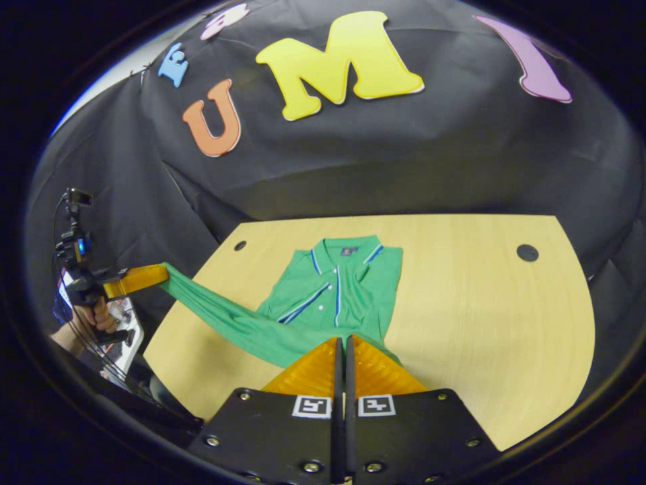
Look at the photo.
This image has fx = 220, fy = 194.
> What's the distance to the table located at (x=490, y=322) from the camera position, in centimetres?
25.4
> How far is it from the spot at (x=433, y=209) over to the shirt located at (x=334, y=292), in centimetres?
35.3
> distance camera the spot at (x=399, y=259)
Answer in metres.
0.437
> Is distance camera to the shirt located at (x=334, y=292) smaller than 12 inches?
No.
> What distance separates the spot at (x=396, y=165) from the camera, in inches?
18.0
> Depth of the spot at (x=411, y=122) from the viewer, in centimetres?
35.9
